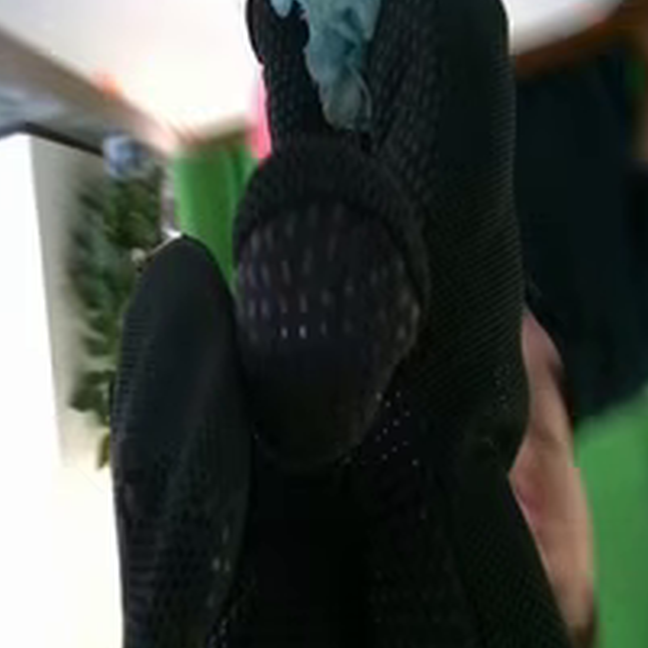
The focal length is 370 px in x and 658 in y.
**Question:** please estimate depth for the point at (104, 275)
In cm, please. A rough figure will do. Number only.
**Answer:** 257

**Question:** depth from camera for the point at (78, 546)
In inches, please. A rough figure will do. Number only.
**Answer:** 102

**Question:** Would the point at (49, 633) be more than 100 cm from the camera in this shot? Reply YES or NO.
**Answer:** YES

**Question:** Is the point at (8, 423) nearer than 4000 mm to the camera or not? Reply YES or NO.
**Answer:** YES

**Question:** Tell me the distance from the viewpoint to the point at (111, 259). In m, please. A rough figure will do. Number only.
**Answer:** 2.58

